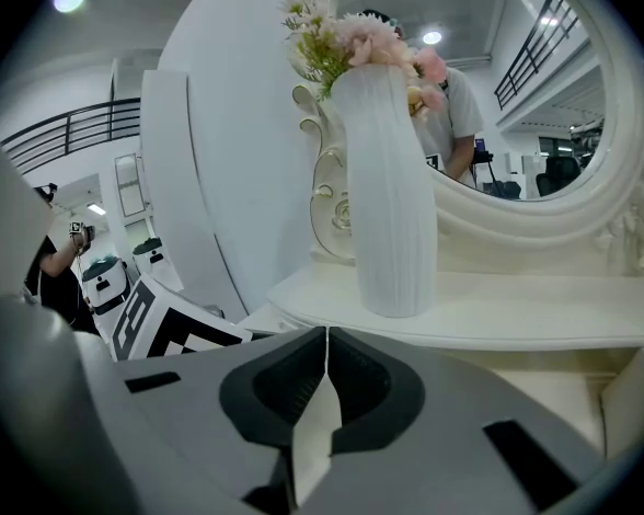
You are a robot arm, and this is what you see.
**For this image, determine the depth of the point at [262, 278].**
62 centimetres

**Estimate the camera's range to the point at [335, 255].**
30 centimetres

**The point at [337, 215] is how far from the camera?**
25 centimetres

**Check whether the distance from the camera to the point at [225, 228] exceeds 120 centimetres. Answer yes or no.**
no

